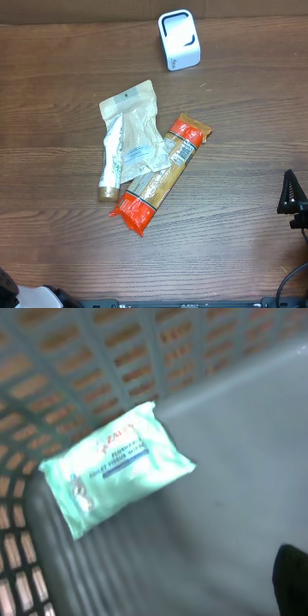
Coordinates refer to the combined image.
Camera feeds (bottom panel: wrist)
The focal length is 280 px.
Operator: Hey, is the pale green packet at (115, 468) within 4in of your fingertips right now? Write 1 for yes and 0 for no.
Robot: 0
